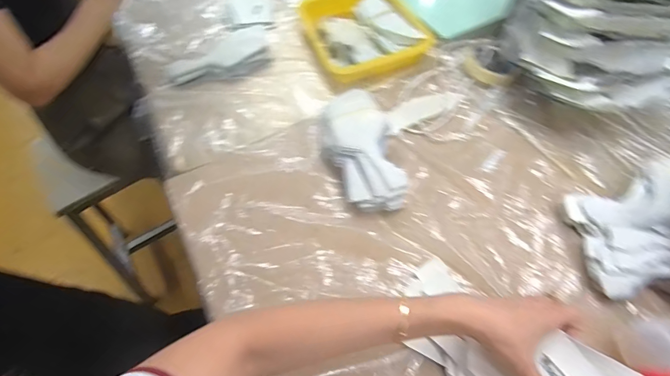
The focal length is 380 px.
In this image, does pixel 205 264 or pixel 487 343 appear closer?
pixel 487 343

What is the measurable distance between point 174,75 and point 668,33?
0.759m

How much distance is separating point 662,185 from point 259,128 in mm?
574

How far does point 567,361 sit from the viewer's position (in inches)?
14.59

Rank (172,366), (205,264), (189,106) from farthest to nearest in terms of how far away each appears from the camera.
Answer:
(189,106)
(205,264)
(172,366)

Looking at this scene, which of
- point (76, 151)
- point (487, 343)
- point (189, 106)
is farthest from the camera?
point (76, 151)

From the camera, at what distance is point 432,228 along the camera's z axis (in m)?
0.517

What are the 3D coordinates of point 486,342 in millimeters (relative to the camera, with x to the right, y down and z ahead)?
(142, 145, 350)

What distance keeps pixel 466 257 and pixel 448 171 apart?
0.464 feet

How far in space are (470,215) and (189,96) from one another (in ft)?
1.737

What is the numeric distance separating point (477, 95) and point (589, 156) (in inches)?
7.46

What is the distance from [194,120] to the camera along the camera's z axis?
66.6 centimetres

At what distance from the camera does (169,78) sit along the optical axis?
72.5cm

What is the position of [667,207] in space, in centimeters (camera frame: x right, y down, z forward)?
(40.7, 2.4, 47.4)

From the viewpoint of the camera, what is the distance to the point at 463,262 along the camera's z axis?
47.9 centimetres

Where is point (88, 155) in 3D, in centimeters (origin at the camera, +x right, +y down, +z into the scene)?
(-51.9, -6.8, 79.4)

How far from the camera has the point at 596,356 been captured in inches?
14.21

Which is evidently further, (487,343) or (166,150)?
(166,150)

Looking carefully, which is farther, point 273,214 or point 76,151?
point 76,151

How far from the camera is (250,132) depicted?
64.3cm

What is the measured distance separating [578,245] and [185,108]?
0.649 m

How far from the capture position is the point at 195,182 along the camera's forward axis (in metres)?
0.592

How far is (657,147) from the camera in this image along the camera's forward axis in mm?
555
